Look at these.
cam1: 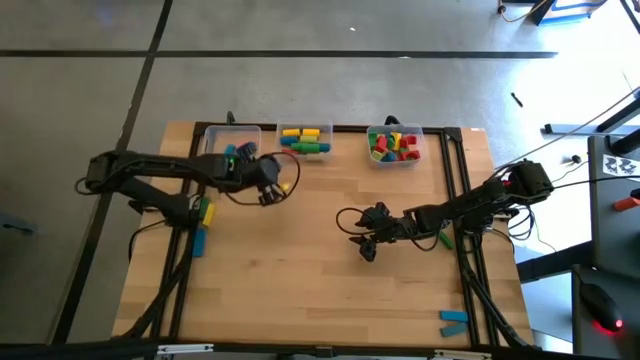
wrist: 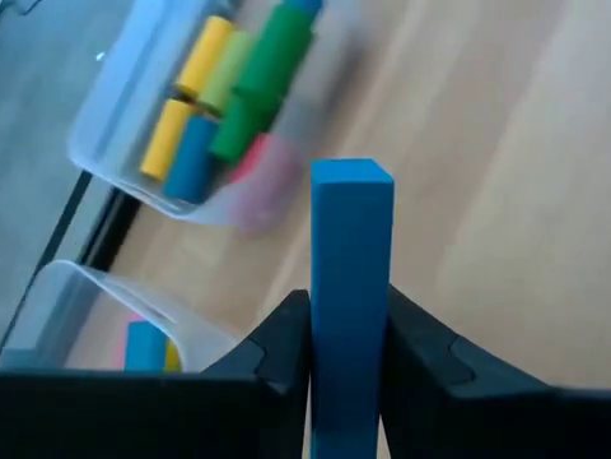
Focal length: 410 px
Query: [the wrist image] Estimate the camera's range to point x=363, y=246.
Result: Approximately 7.4 cm.
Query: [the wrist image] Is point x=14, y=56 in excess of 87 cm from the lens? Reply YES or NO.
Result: YES.
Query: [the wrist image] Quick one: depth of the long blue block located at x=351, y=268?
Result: Approximately 7.5 cm.
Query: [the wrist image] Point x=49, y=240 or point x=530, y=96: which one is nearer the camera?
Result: Point x=530, y=96.
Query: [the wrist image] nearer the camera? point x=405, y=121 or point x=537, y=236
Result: Point x=537, y=236.
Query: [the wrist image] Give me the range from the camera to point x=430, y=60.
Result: Approximately 27.9 cm.
